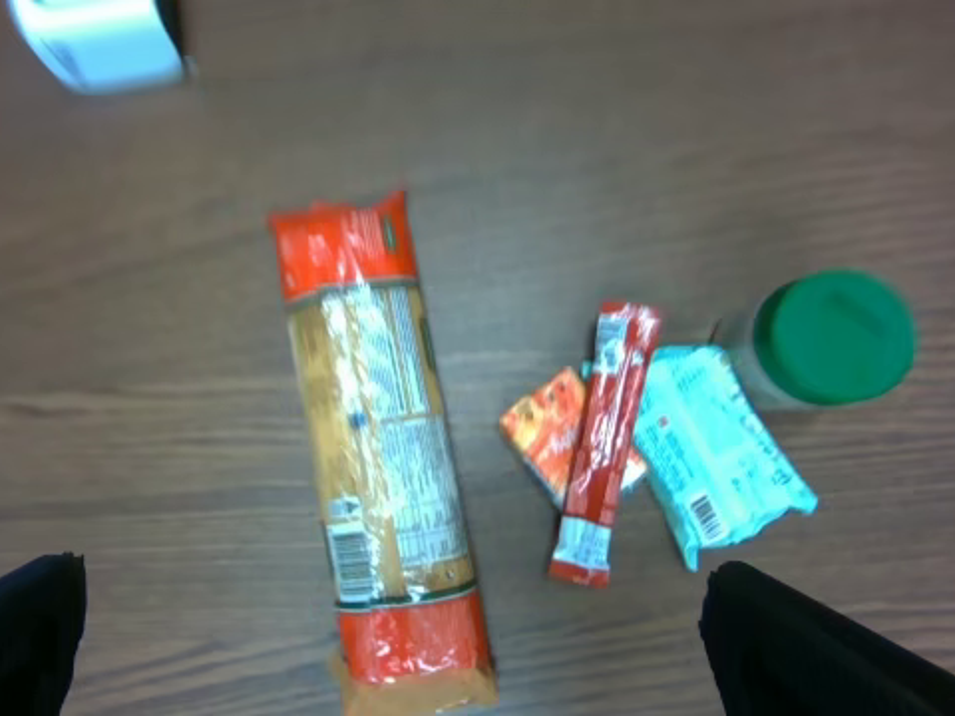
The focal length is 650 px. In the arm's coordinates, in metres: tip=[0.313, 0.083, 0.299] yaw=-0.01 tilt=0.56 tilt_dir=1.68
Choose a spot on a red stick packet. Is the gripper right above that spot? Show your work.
Red stick packet: at (627, 335)
Where the gripper would land: (435, 480)
Offset right in the image ≈ 0.108 m
Offset up in the image ≈ 0.082 m
Image right, in the arm's axes = (cos(yaw), sin(yaw)) = (cos(-0.01), sin(-0.01)) = (1.000, -0.010)
Image up, in the arm's axes = (-sin(yaw), cos(yaw)) = (0.010, 1.000)
Move = offset right * image right + offset up * image up = 0.108 * (1.000, -0.010) + 0.082 * (0.010, 1.000) = (0.109, 0.081) m
Goal = tip + move = (0.313, 0.083) + (0.109, 0.081) = (0.422, 0.164) m
Length of the move = sqrt(0.109^2 + 0.081^2) = 0.136 m
Lined up (within 0.02 m)? 0.136 >= 0.02, so no
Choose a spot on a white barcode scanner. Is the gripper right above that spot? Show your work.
White barcode scanner: at (106, 40)
Where the gripper would land: (435, 480)
Offset right in the image ≈ -0.213 m
Offset up in the image ≈ 0.275 m
Image right, in the arm's axes = (cos(yaw), sin(yaw)) = (cos(-0.01), sin(-0.01)) = (1.000, -0.010)
Image up, in the arm's axes = (-sin(yaw), cos(yaw)) = (0.010, 1.000)
Move = offset right * image right + offset up * image up = -0.213 * (1.000, -0.010) + 0.275 * (0.010, 1.000) = (-0.210, 0.277) m
Goal = tip + move = (0.313, 0.083) + (-0.210, 0.277) = (0.103, 0.360) m
Length of the move = sqrt((-0.210)^2 + 0.277^2) = 0.348 m
Lined up (within 0.02 m)? 0.348 >= 0.02, so no
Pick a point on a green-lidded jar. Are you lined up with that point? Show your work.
Green-lidded jar: at (822, 347)
Where the gripper would land: (435, 480)
Offset right in the image ≈ 0.187 m
Offset up in the image ≈ 0.069 m
Image right, in the arm's axes = (cos(yaw), sin(yaw)) = (cos(-0.01), sin(-0.01)) = (1.000, -0.010)
Image up, in the arm's axes = (-sin(yaw), cos(yaw)) = (0.010, 1.000)
Move = offset right * image right + offset up * image up = 0.187 * (1.000, -0.010) + 0.069 * (0.010, 1.000) = (0.188, 0.067) m
Goal = tip + move = (0.313, 0.083) + (0.188, 0.067) = (0.501, 0.150) m
Length of the move = sqrt(0.188^2 + 0.067^2) = 0.200 m
Lined up (within 0.02 m)? 0.200 >= 0.02, so no
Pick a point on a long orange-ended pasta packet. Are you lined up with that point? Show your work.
Long orange-ended pasta packet: at (414, 663)
Where the gripper would land: (435, 480)
Offset right in the image ≈ -0.011 m
Offset up in the image ≈ -0.099 m
Image right, in the arm's axes = (cos(yaw), sin(yaw)) = (cos(-0.01), sin(-0.01)) = (1.000, -0.010)
Image up, in the arm's axes = (-sin(yaw), cos(yaw)) = (0.010, 1.000)
Move = offset right * image right + offset up * image up = -0.011 * (1.000, -0.010) + (-0.099) * (0.010, 1.000) = (-0.012, -0.099) m
Goal = tip + move = (0.313, 0.083) + (-0.012, -0.099) = (0.301, -0.016) m
Length of the move = sqrt((-0.012)^2 + (-0.099)^2) = 0.100 m
Lined up (within 0.02 m)? 0.100 >= 0.02, so no
